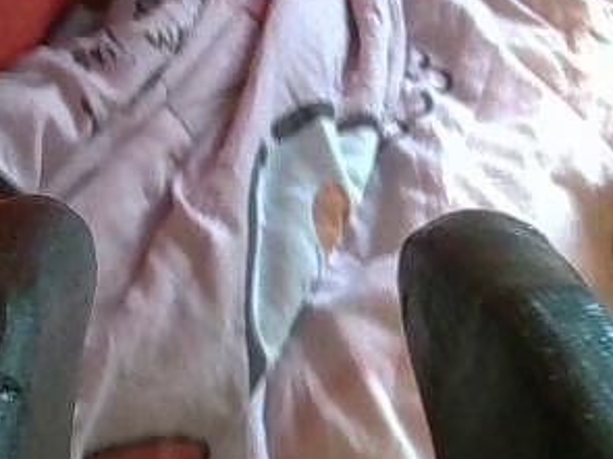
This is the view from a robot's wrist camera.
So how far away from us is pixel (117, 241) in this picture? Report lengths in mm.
320
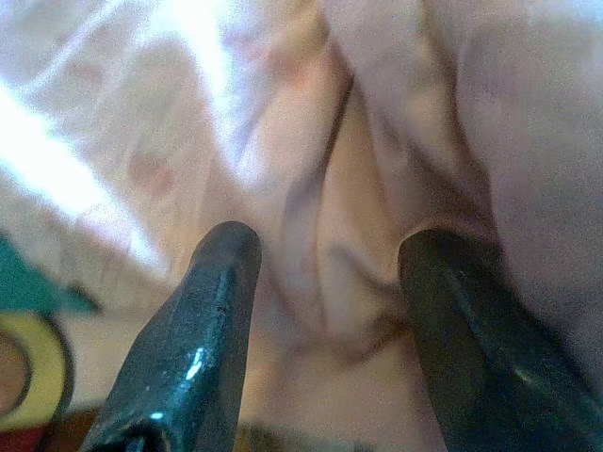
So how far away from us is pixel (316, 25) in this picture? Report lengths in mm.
96
